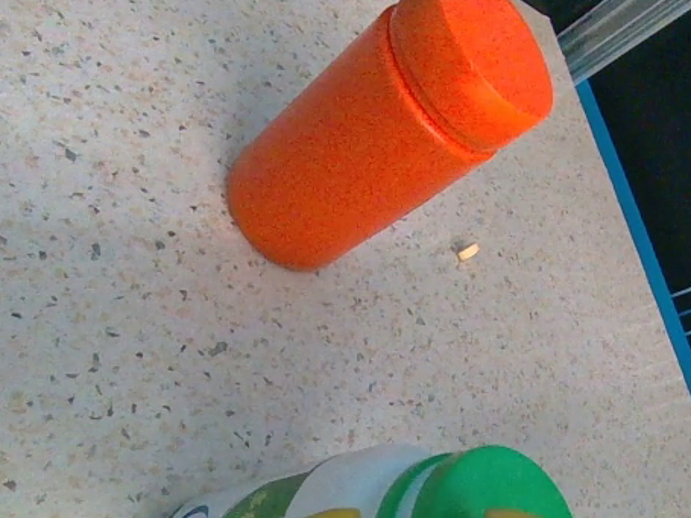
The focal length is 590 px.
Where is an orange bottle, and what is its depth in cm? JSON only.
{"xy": [366, 145], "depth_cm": 17.2}
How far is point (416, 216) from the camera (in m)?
0.294
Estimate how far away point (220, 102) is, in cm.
22.9
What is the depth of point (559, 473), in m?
0.306
